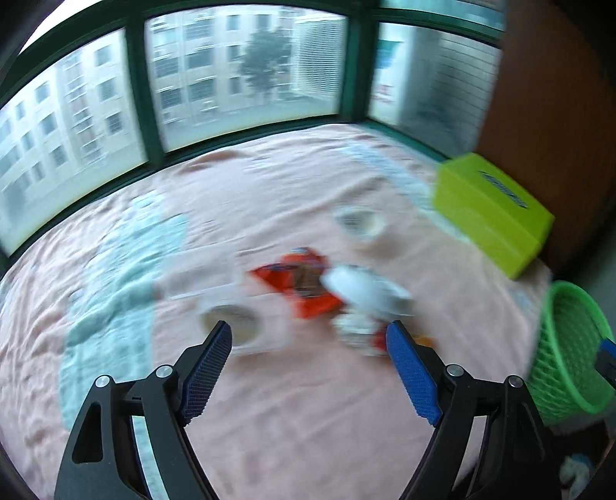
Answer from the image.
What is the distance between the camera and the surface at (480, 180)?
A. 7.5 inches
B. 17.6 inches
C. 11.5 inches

C

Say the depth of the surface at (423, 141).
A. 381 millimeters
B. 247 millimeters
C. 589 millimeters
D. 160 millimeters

C

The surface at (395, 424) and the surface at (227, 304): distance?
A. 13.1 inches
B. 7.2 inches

B

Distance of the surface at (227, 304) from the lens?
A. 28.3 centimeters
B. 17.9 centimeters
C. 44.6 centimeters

B

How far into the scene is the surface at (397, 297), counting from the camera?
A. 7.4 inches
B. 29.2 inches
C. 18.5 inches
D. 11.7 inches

A

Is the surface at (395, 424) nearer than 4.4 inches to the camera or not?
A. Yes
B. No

B

